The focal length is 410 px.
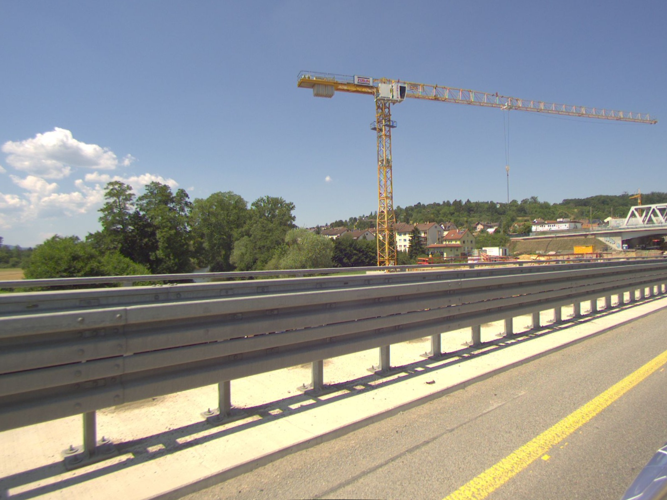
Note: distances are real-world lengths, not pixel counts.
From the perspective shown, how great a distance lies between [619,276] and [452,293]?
653 centimetres

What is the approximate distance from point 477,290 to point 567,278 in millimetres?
3222

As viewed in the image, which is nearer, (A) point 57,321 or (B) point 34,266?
(A) point 57,321

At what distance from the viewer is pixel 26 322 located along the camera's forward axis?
27008 mm

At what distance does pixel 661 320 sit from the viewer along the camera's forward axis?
8489 millimetres

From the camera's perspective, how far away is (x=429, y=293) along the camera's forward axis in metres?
5.02

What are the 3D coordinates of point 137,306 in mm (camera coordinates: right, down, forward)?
(-14671, 4099, 31305)

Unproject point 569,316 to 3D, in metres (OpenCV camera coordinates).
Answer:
(4.89, 1.31, 8.51)

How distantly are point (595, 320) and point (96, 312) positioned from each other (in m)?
30.8

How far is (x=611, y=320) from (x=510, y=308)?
332 cm

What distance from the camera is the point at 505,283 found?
6.25 metres

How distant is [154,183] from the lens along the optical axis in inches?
2727

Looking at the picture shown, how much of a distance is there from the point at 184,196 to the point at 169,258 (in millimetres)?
14364

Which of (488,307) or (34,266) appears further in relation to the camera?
(34,266)

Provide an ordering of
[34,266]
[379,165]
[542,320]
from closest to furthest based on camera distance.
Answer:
[542,320] → [34,266] → [379,165]

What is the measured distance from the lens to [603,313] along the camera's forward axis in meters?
8.91

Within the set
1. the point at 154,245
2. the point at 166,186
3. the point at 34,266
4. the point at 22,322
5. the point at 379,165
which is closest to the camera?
the point at 22,322

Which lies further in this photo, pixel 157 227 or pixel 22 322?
pixel 157 227

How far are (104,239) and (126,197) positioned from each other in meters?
7.39

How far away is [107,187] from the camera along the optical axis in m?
64.0

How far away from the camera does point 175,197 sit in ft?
242

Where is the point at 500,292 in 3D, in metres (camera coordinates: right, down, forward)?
(2.42, 0.59, 5.99)

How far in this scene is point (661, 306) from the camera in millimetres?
9995
